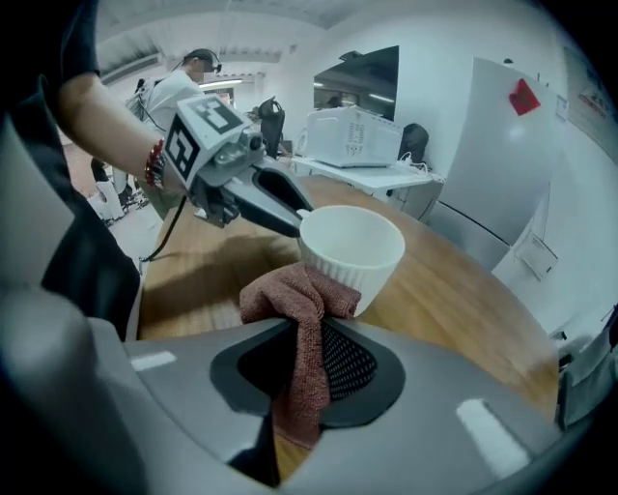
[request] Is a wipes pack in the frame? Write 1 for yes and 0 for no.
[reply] 0
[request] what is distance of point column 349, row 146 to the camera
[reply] Approx. 538 millimeters.
